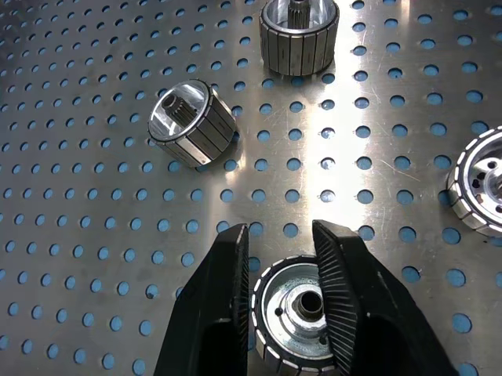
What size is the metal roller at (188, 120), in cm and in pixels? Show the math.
True size ≈ 3.7 cm
Edge pixels: (163, 95), (221, 152)
Size in pixels = sqrt((221 - 163)^2 + (152 - 95)^2) = 81 px
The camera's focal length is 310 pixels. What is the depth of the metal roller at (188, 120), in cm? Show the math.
Depth = focal length * true size / size in pixels = 310 * 3.7 / 81 = 14.2 cm
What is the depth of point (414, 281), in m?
0.116
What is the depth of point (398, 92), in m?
0.142
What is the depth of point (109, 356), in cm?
13.6
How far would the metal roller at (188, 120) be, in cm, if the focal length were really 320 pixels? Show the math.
Depth = focal length * true size / size in pixels = 320 * 3.7 / 81 = 14.6 cm
